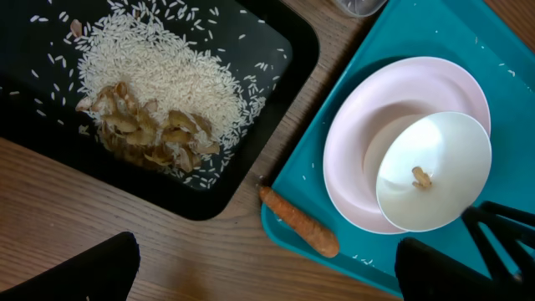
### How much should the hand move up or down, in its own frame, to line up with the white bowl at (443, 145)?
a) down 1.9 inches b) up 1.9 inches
a

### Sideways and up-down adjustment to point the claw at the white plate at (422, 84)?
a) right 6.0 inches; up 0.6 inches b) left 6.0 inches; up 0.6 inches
a

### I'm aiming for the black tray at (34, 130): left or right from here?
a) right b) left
b

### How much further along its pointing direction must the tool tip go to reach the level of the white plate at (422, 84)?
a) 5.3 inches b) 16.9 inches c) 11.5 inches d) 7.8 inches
d

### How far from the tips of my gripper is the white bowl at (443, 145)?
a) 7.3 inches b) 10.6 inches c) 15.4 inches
b

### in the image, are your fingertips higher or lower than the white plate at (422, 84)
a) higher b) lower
b

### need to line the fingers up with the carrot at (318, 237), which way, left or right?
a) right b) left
a

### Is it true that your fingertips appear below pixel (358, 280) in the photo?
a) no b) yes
a

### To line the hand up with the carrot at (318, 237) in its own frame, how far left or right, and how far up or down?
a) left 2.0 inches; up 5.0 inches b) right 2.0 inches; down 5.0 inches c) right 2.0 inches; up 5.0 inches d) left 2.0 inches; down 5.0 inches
b

